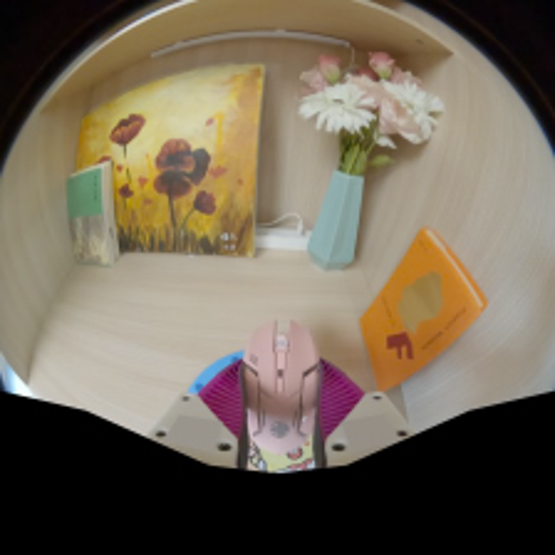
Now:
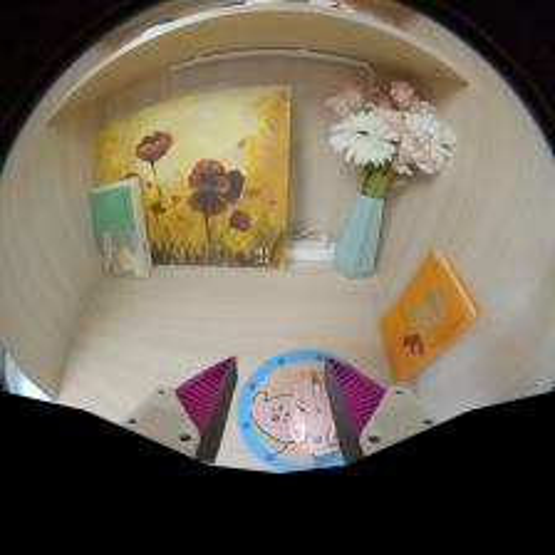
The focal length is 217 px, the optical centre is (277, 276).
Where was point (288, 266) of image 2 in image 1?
[257, 254]
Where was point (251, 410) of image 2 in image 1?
hidden
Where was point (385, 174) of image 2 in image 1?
[365, 148]
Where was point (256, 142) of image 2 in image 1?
[224, 119]
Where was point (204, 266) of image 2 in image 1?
[169, 253]
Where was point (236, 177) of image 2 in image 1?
[202, 155]
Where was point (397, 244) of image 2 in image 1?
[381, 230]
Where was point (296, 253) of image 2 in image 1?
[266, 241]
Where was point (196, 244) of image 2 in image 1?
[161, 228]
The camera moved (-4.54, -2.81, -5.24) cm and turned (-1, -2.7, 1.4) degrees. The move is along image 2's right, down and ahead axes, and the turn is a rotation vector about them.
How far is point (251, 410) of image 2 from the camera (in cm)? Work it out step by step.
Same point in image 1: hidden, so can't triangulate
Estimated depth ≈ 27.7 cm
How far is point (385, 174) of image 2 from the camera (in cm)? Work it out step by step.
Same point in image 1: (365, 148)
Lens distortion: too large to triangulate
Estimated depth ≈ 31.2 cm
